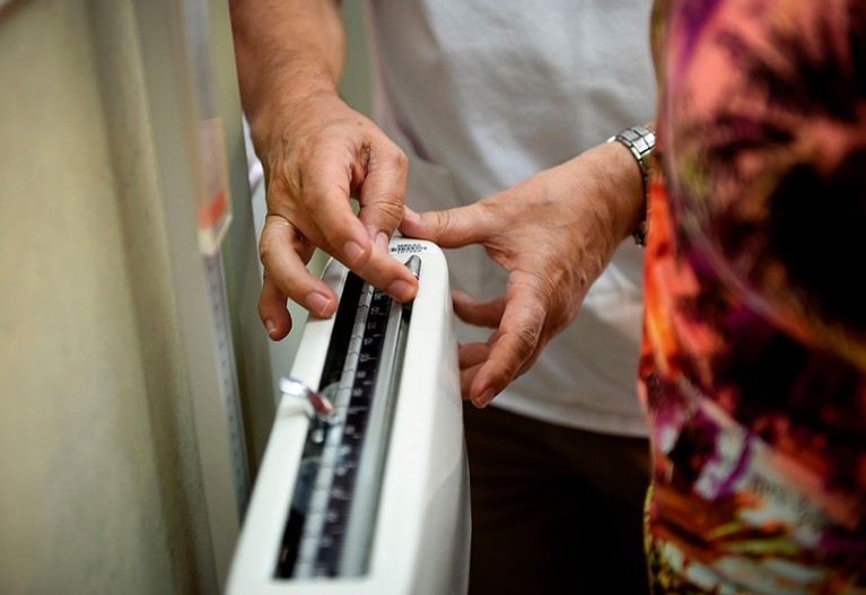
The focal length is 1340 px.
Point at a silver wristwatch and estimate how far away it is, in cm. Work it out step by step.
Pixel: (645, 162)
Opposite edges: (637, 125), (644, 243)
Span in the image = sqrt((644 - 637)**2 + (243 - 125)**2) = 118 px
True span ~ 6.0 cm
Distance = focal length * true span / span in the image = 1340 * 6.0 / 118 = 68.1 cm
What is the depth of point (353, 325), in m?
0.577
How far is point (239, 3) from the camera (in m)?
0.729
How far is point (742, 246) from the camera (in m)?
0.419
